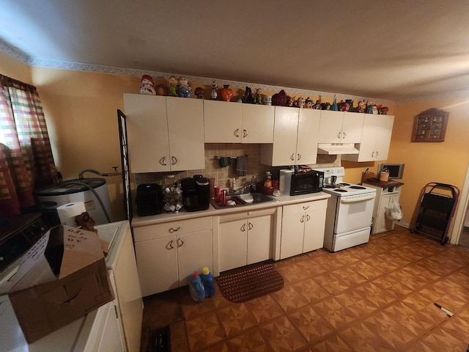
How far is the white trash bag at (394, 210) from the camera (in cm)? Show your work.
Opposite edges: (393, 197), (393, 220)
Real size ≈ 39.3 cm
Size in the image = 220 − 197 = 23 px
Focal length ≈ 180 px
Depth = focal length × real size / size in the image = 180 × 39.3 / 23 = 307.6 cm
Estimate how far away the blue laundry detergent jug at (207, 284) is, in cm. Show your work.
Opposite edges: (204, 267), (211, 296)
Real size ≈ 32.0 cm
Size in the image = √((211 − 204)² + (296 − 267)²) = 30 px
Depth = focal length × real size / size in the image = 180 × 32.0 / 30 = 192.0 cm
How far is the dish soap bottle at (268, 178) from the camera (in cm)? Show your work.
Opposite edges: (268, 171), (267, 188)
Real size ≈ 23.5 cm
Size in the image = √((268 − 267)² + (188 − 171)²) = 17 px
Depth = focal length × real size / size in the image = 180 × 23.5 / 17 = 248.8 cm
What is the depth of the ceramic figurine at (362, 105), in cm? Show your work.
Opposite edges: (362, 99), (362, 113)
Real size ≈ 21.2 cm
Size in the image = 113 − 99 = 14 px
Depth = focal length × real size / size in the image = 180 × 21.2 / 14 = 272.6 cm
